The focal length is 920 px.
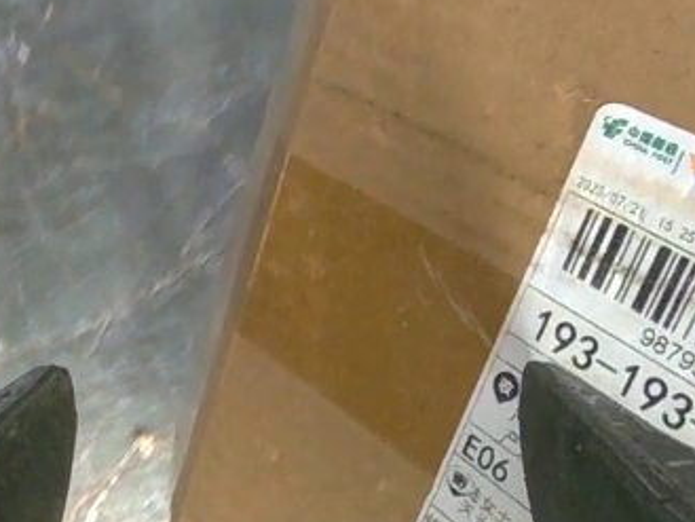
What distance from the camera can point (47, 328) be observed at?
28.6 cm

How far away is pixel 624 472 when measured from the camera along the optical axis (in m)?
0.10

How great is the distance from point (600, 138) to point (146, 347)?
0.20 m

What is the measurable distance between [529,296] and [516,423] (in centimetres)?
2.2

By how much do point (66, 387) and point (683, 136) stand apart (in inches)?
3.96

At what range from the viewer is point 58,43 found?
0.926 ft

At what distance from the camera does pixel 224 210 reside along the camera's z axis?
0.32 m

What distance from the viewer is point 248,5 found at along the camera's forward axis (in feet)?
1.04

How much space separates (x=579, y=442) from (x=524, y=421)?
0.03 metres

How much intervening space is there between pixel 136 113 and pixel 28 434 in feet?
0.63

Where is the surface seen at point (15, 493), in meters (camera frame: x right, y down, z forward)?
(-0.043, 0.030, 0.115)

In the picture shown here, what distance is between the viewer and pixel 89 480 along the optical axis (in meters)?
0.30

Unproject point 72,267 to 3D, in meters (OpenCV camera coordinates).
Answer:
(-0.088, 0.002, 0.289)

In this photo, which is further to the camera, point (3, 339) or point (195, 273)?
point (195, 273)

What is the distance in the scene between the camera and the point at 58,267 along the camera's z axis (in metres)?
0.29

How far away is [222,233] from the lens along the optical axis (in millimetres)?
317

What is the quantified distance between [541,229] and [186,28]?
188mm

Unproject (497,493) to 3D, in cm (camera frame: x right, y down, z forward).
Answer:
(2.6, 4.1, 16.1)

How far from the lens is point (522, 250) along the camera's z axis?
156mm

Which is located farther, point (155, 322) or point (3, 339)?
point (155, 322)
